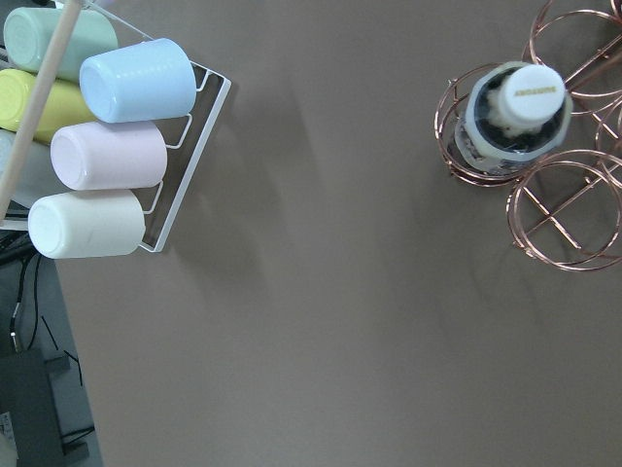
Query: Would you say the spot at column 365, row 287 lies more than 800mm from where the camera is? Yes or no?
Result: No
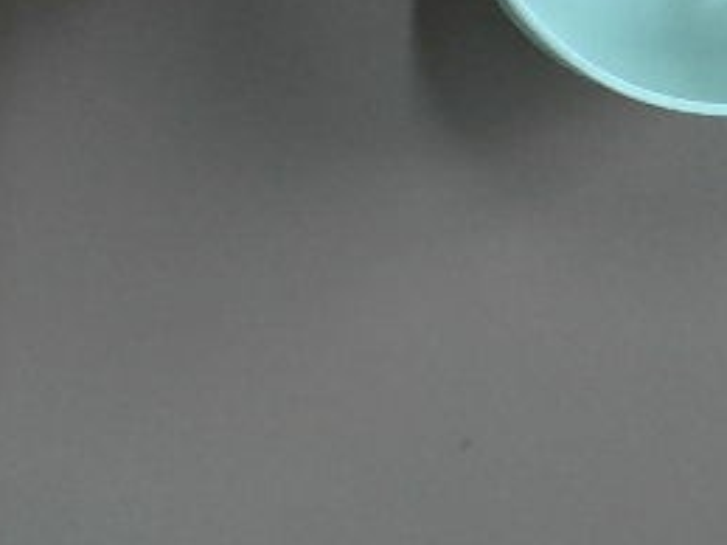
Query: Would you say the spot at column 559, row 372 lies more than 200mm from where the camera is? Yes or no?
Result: Yes
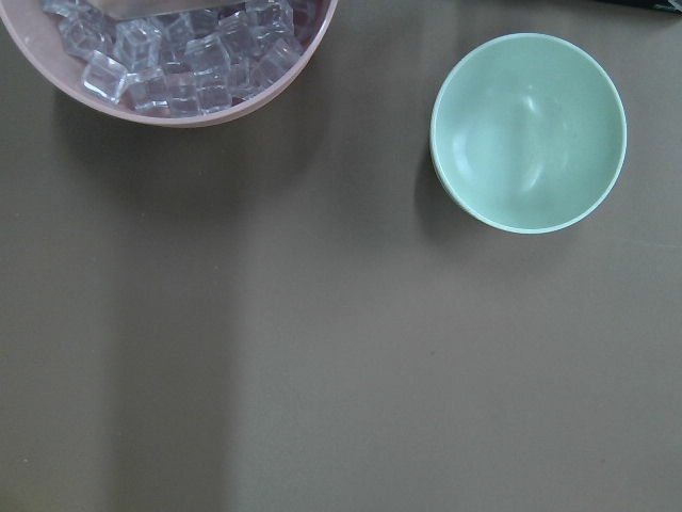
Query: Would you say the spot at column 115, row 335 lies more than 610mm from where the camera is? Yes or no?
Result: No
